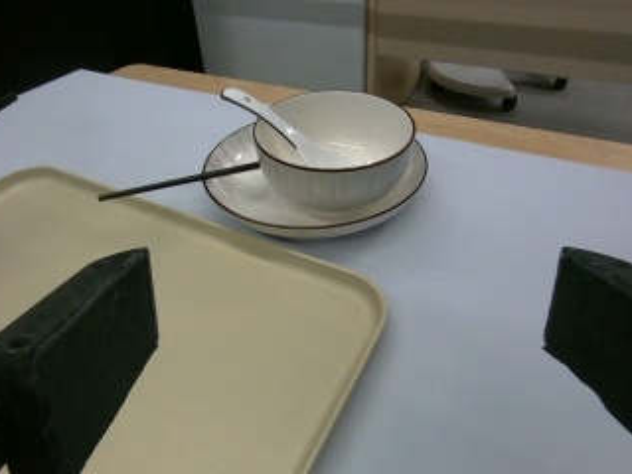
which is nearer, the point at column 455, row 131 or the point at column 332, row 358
point at column 332, row 358
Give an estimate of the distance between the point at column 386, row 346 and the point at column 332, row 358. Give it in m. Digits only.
0.032
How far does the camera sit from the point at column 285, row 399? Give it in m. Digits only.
0.224
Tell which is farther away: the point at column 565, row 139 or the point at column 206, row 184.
point at column 565, row 139
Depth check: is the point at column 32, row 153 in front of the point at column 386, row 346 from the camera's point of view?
nope
